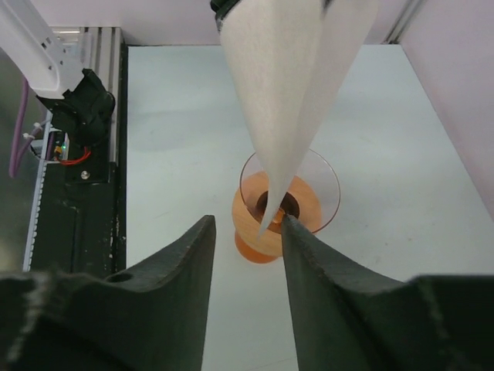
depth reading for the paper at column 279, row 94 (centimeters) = 14
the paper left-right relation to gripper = right
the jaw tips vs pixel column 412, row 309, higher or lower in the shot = higher
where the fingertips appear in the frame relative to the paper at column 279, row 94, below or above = below
